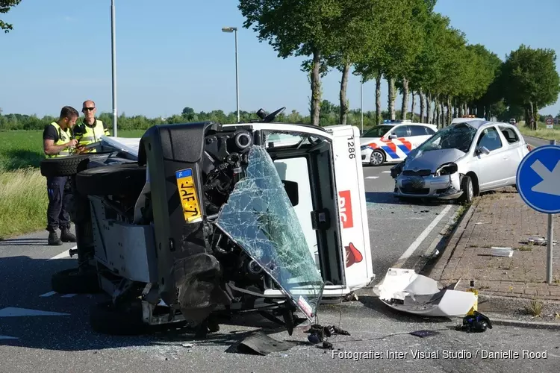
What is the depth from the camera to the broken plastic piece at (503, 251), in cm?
844.5
